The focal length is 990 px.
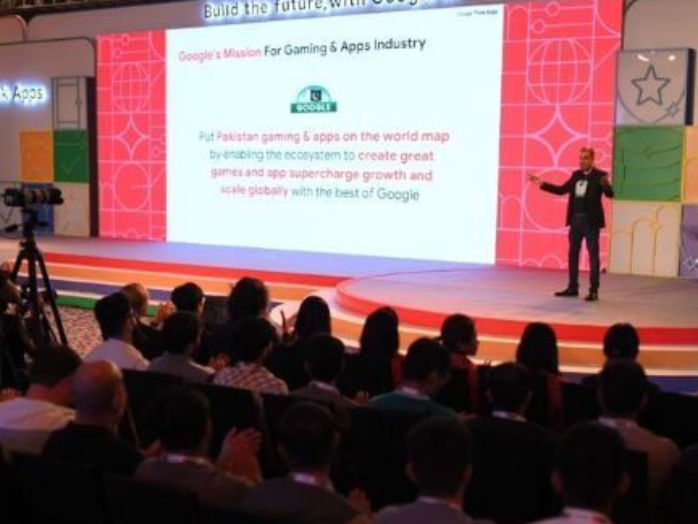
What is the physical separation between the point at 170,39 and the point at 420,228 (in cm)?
475

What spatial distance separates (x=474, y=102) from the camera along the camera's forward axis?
11.1m

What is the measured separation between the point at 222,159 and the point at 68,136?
9.87ft

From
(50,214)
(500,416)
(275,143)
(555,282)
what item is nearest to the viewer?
(500,416)

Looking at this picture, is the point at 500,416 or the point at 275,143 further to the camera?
the point at 275,143

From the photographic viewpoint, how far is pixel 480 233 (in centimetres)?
1116

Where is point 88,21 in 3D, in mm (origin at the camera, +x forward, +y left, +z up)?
(14930, 3859, 3552)

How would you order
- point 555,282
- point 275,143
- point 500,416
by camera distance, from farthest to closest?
point 275,143 > point 555,282 > point 500,416

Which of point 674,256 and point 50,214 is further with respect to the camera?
point 50,214

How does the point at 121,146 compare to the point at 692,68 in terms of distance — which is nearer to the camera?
the point at 692,68

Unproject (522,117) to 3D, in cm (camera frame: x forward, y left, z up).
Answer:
(1081, -190, 158)

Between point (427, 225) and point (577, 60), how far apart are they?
2503 millimetres

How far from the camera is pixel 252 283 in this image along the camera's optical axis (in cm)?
507

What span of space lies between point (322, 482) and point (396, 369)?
2.04 m

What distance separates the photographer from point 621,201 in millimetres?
10278

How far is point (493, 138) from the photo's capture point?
11.0 m

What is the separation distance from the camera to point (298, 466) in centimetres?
253

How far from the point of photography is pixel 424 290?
863 cm

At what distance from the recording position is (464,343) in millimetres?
4456

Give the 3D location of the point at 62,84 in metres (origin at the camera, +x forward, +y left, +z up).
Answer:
(15.04, 4.27, 2.64)

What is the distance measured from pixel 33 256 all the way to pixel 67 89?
913 centimetres

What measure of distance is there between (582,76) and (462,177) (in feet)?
5.67

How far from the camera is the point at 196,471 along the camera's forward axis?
266cm
